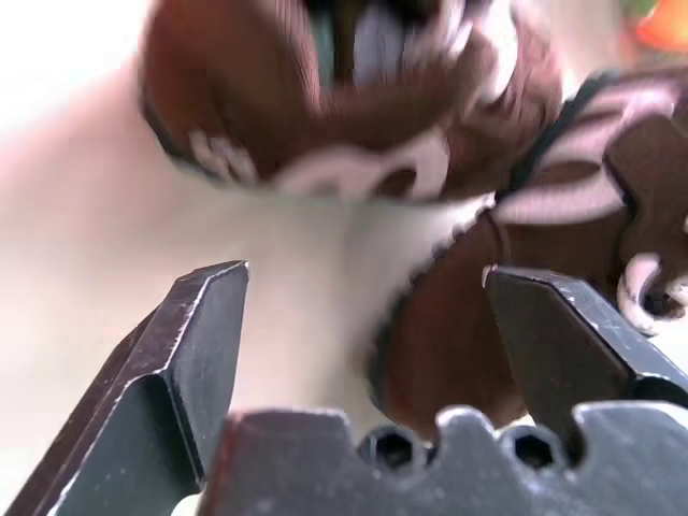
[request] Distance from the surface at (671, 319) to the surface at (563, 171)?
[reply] That's roughly 4.9 centimeters.
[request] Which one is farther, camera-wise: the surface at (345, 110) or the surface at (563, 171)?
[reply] My answer is the surface at (563, 171).
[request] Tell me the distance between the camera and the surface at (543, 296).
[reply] It's 8.0 centimeters away.
